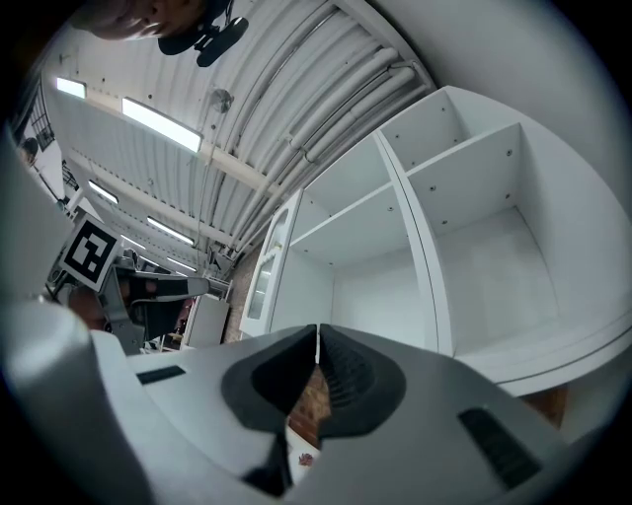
* **depth of pixel (380, 238):** 42.0 centimeters
* **viewer distance to pixel (377, 242):** 43.9 centimeters
* **camera range to pixel (252, 267):** 227.8 centimeters
* **pixel (235, 285) range from camera:** 283.4 centimeters
